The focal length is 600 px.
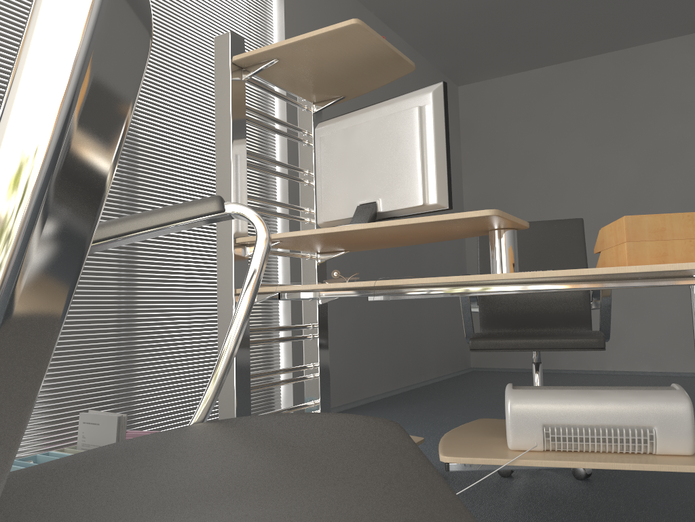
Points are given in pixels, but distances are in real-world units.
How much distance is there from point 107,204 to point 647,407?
2.18 m

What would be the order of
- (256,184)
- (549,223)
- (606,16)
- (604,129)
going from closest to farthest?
(549,223), (256,184), (606,16), (604,129)

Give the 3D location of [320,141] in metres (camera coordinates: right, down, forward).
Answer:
(-0.09, -0.40, 2.02)

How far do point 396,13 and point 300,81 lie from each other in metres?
3.05

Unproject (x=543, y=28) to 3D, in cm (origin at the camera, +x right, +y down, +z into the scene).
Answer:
(168, -198, 513)

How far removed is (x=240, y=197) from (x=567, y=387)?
112cm

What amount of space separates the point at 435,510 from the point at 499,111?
20.5ft

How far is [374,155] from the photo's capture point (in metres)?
1.85

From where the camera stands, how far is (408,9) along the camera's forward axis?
4727 mm

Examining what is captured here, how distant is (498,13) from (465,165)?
1.78m

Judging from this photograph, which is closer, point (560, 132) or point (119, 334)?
point (119, 334)

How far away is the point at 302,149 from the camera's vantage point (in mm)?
2353

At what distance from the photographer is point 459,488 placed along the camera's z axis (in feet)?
7.15

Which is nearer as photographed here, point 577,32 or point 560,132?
point 577,32

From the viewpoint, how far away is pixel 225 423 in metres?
0.60

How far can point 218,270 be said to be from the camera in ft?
6.29

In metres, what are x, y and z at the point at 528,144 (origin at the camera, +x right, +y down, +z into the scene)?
(1.80, -1.16, 6.00)

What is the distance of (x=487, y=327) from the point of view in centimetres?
277

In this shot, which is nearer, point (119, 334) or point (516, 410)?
point (516, 410)

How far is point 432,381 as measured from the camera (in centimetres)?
524

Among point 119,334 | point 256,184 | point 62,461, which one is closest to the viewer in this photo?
point 62,461

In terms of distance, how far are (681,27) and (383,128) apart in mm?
4636

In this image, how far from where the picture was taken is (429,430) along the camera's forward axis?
3.22 m
